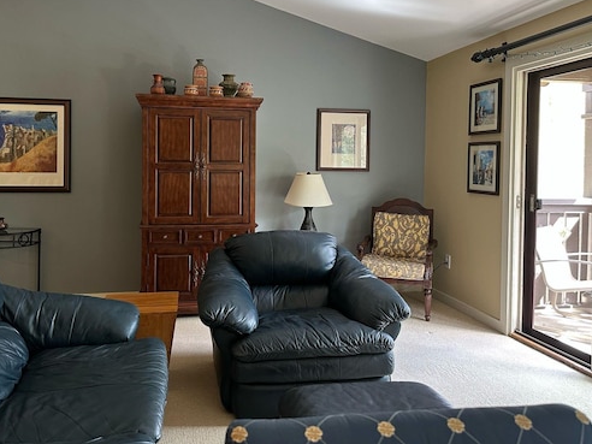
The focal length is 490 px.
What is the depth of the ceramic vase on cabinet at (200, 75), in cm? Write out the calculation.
Edge pixels: (199, 58), (200, 95)
Physical size ≈ 32.6 cm
Apparent size = √((200 - 199)² + (95 - 58)²) = 37 px
Distance = focal length × physical size / apparent size = 490 × 32.6 / 37 = 431.7 cm
